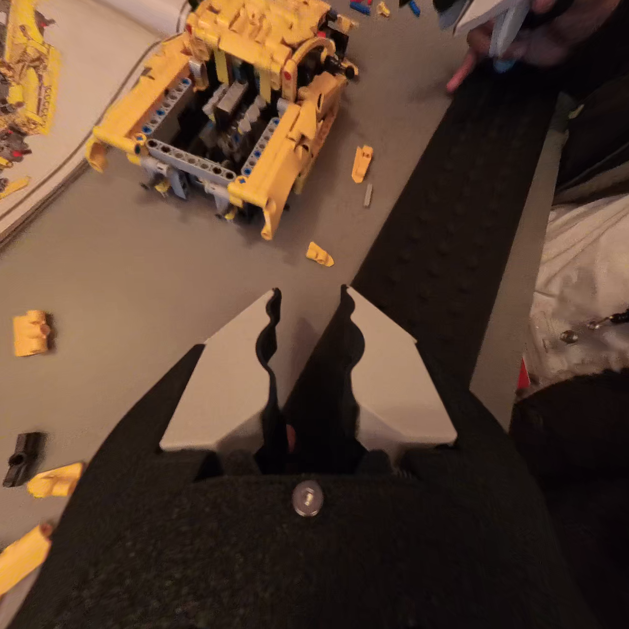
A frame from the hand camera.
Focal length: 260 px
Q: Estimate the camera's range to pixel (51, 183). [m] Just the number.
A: 0.179
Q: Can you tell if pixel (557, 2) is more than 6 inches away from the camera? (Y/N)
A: Y
